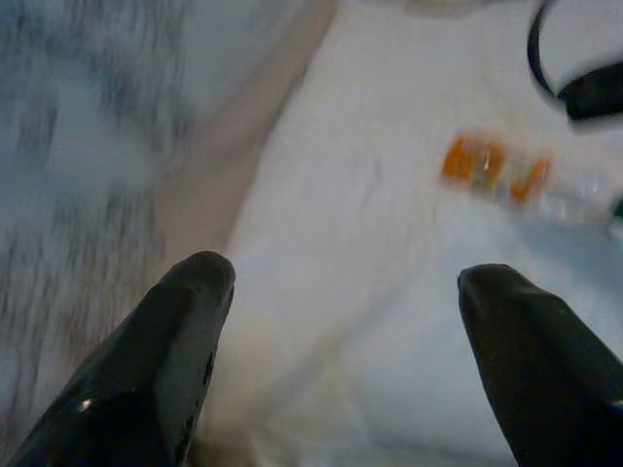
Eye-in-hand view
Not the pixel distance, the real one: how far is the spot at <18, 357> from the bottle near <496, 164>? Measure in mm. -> I get 405 mm.
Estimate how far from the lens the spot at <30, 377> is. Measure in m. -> Maybe 0.203 m.
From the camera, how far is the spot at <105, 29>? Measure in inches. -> It's 12.4 in away.
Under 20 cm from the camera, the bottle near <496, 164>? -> No
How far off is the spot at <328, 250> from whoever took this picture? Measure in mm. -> I'd say 346 mm.
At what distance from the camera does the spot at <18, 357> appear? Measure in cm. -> Somewhere near 19.9 cm.
